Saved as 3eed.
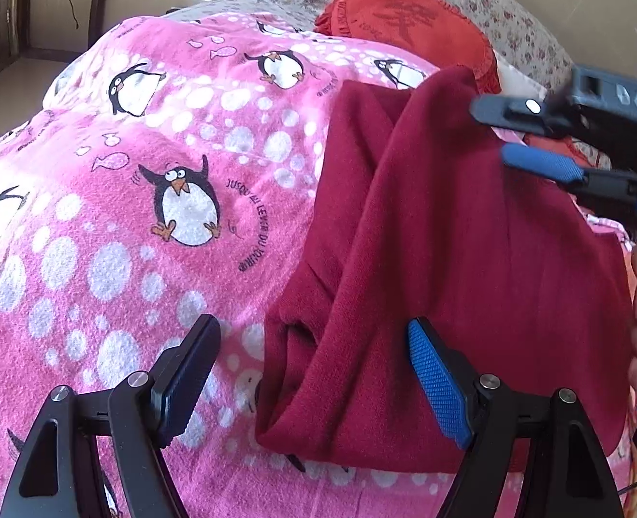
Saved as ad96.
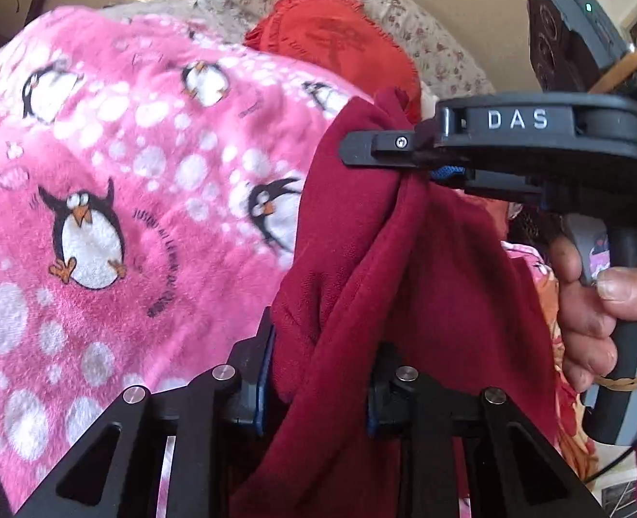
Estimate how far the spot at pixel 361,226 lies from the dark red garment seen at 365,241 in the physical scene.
That's roughly 0.3 in.
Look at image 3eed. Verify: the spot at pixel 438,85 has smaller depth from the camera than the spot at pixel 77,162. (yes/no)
no
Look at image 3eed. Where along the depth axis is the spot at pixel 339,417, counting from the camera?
I'd estimate 3.9 in.
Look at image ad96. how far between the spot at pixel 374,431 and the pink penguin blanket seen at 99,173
About 6.1 in, straight-line.
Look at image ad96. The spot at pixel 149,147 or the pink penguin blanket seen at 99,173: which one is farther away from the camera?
Probably the spot at pixel 149,147.
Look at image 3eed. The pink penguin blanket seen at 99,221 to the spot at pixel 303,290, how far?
Around 3.8 in.
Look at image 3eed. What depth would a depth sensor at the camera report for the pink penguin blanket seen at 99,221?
About 4.1 in.
